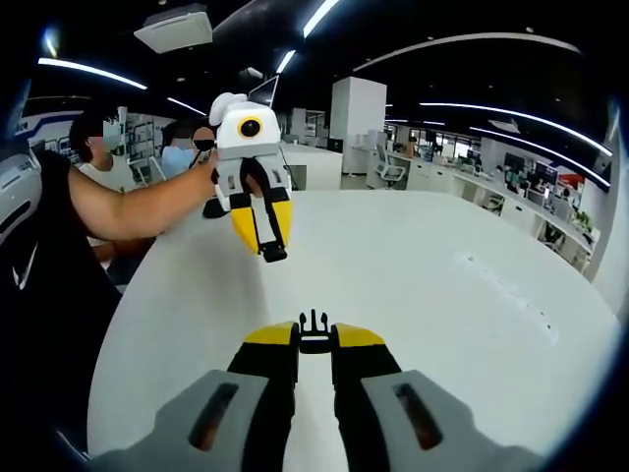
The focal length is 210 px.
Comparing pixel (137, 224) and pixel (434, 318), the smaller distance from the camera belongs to pixel (434, 318).
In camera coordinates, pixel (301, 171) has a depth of 79.3 inches.
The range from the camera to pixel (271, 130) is 8.5 inches.
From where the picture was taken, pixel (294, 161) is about 76.4 inches away.
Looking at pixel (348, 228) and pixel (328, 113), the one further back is pixel (328, 113).
